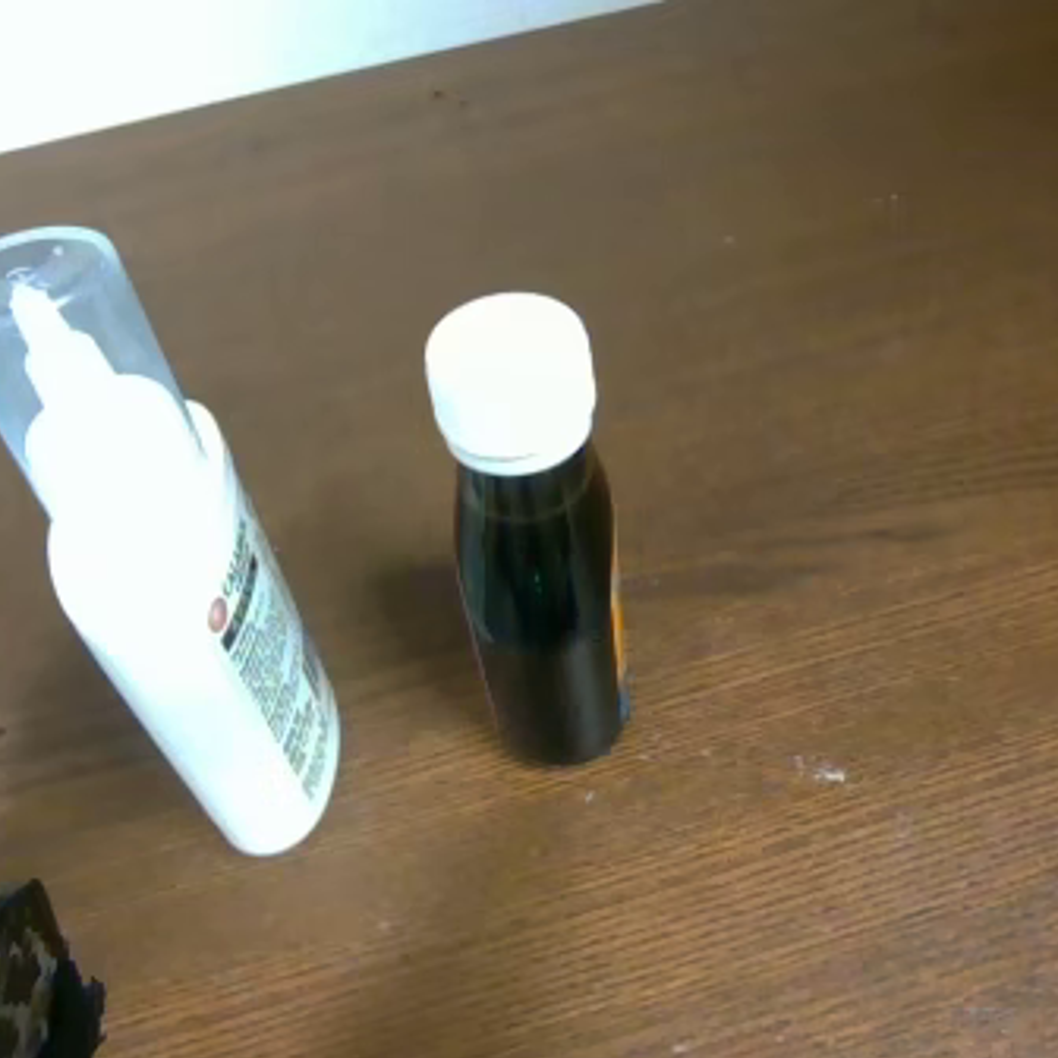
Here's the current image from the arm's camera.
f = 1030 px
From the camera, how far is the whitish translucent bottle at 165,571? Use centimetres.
Somewhere near 18.1 centimetres.
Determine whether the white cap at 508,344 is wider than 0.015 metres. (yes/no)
Yes.
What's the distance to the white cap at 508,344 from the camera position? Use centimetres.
It's 18.4 centimetres away.
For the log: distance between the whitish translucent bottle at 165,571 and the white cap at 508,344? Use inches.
Straight line: 2.9 inches.
